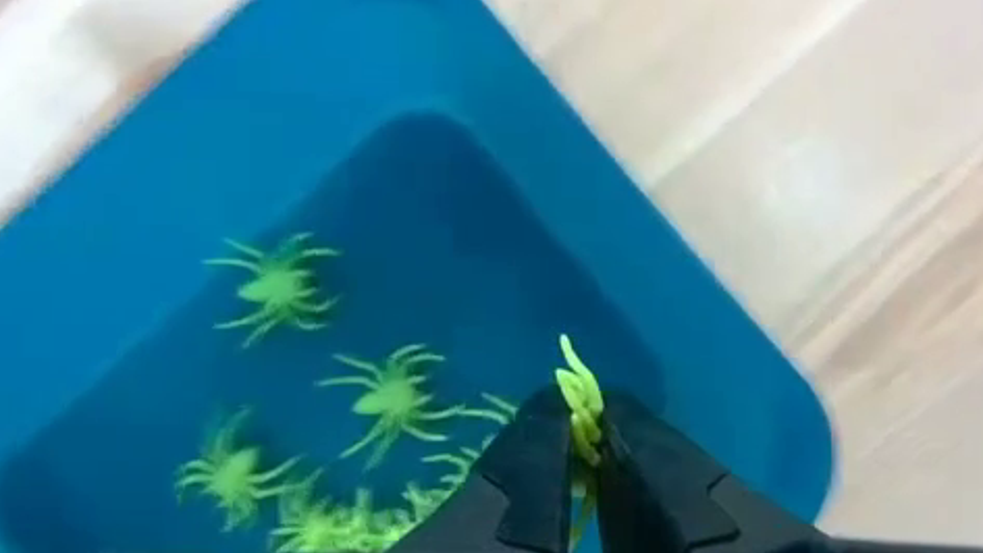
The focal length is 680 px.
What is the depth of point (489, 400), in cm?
17.7
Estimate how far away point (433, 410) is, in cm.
17.6
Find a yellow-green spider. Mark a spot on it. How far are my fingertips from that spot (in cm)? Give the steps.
Where the fingertips would meet: pixel (581, 423), depth ≈ 11.0 cm
Yellow-green spider: pixel (221, 475), depth ≈ 17.5 cm
Ahead = object depth − fingertip depth = 17.5 − 11.0 = 6.5 cm
Right of the fingertips ≈ -8.8 cm
Down from the fingertips ≈ 2.5 cm
Distance = √(ahead² + right² + down²) = √(6.5² + (-8.8)² + 2.5²) = 11.2 cm
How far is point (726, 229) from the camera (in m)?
0.177
